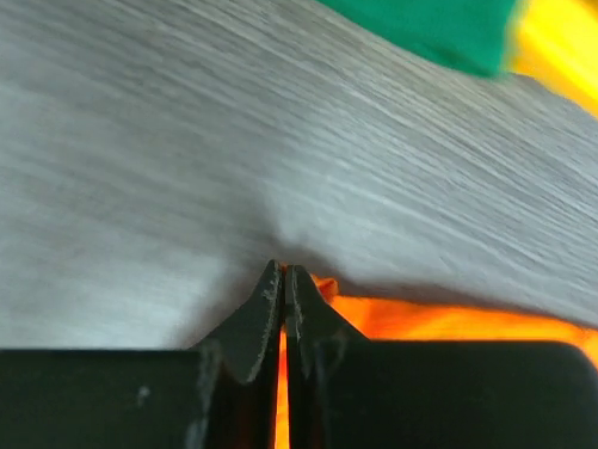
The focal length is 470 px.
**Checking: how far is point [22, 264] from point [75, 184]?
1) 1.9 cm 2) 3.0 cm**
2

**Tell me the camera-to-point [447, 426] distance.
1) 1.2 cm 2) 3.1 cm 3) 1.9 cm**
2

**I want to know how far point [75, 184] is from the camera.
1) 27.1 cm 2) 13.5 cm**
2

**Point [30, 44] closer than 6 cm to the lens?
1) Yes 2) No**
2

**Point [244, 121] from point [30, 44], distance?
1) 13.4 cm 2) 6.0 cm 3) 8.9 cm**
2

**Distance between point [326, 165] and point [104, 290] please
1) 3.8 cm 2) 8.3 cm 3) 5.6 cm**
2

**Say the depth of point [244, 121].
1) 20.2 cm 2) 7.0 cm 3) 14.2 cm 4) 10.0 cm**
3

